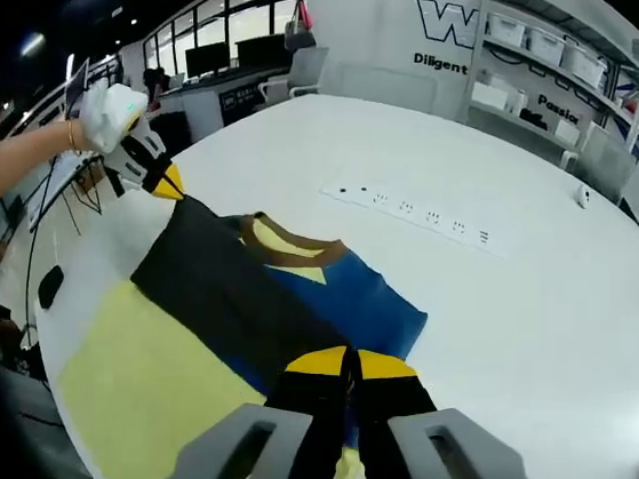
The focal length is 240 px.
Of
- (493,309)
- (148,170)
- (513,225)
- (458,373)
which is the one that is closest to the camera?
(458,373)

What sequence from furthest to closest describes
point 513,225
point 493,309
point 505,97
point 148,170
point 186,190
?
1. point 505,97
2. point 186,190
3. point 513,225
4. point 148,170
5. point 493,309

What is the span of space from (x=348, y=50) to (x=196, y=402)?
2655mm

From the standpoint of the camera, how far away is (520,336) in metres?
0.18

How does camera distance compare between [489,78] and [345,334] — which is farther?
[489,78]

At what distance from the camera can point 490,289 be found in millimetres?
232

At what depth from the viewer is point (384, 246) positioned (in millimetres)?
290

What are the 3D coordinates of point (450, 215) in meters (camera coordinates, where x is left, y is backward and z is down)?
(-0.199, -0.327, -0.037)

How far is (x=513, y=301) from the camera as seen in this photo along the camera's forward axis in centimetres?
21.5

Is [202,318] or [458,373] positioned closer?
[458,373]

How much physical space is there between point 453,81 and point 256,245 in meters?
2.45

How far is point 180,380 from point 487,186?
56.8 centimetres

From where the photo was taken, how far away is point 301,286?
0.24 m

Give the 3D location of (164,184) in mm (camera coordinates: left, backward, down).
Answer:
(209, -266, -71)

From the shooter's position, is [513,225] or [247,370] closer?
[247,370]

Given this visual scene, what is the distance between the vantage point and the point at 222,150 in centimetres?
51.9

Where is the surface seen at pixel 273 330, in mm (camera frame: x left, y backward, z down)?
(43, -206, 83)

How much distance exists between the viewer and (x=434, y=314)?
0.721 ft

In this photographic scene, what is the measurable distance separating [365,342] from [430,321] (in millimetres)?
73

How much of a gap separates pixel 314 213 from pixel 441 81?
2.36 metres

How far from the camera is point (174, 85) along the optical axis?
7.608ft

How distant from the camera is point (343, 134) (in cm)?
54.4

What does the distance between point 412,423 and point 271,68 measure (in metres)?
2.65
